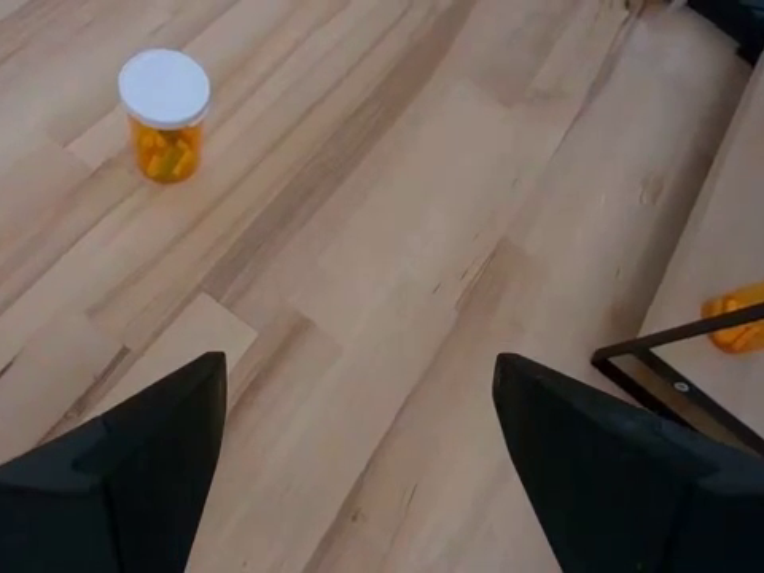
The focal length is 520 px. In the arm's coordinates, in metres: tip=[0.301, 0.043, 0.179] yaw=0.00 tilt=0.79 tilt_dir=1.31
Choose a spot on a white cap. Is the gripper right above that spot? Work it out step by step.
White cap: at (164, 80)
Spot straight below the gripper: (252, 460)
Error right in the picture ≈ -0.065 m
Error up in the picture ≈ 0.178 m
Picture right, in the arm's axes = (cos(yaw), sin(yaw)) = (cos(0.00), sin(0.00)) = (1.000, 0.000)
Picture up, in the arm's axes = (-sin(yaw), cos(yaw)) = (0.000, 1.000)
Move = error right × picture right + error up × picture up = -0.065 × (1.000, 0.000) + 0.178 × (0.000, 1.000) = (-0.065, 0.178) m
Target = tip + move = (0.301, 0.043) + (-0.065, 0.178) = (0.236, 0.221) m
Distance to move = √((-0.065)² + 0.178²) = 0.189 m
Lined up (within 0.02 m)? 0.189 ≥ 0.02, so no
